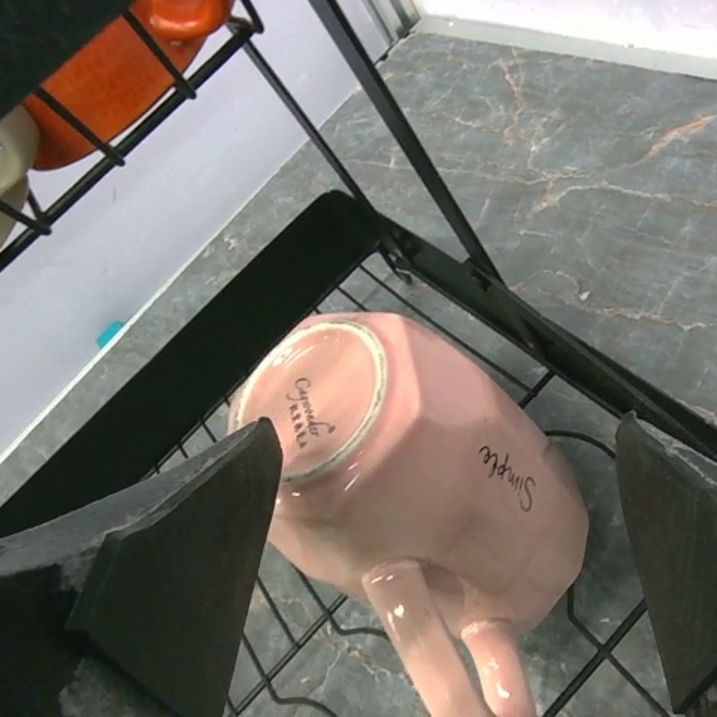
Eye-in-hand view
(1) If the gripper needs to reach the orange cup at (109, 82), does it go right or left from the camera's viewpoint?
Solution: left
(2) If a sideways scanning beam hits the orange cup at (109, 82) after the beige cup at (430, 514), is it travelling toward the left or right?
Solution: left
